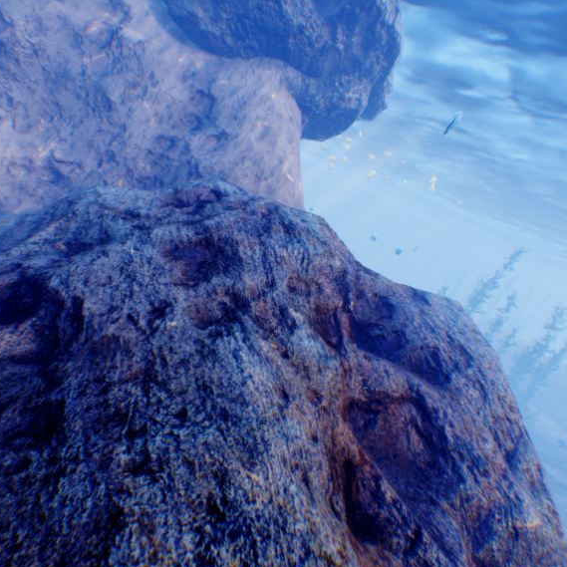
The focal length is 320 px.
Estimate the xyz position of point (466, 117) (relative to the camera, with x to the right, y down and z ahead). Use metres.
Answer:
(8.99, -8.22, 15.67)

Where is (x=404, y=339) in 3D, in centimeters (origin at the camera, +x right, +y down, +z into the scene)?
(164, 75, 447)

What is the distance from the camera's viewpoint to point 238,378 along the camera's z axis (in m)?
2.38

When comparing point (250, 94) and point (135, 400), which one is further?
point (250, 94)

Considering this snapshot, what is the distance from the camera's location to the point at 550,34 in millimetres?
8850

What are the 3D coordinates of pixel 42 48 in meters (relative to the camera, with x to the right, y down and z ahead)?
(-5.42, -5.29, 6.74)

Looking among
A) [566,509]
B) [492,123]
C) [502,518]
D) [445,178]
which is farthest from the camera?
[445,178]

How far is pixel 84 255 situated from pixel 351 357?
3280 millimetres

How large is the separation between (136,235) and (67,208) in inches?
67.1

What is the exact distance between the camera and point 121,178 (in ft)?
24.8

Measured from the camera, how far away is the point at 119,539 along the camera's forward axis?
135cm

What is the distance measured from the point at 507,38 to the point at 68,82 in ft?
40.9

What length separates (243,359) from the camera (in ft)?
8.27

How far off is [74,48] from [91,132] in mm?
1881

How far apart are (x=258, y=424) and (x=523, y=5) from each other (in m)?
12.2

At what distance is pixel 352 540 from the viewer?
2118mm

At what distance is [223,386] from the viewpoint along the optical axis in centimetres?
232

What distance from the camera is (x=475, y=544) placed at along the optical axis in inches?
120

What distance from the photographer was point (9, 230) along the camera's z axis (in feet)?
15.4

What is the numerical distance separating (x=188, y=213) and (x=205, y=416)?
10.4ft

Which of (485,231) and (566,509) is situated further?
(485,231)

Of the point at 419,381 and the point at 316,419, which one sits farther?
the point at 419,381

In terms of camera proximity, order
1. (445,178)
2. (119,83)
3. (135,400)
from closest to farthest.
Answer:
1. (135,400)
2. (119,83)
3. (445,178)
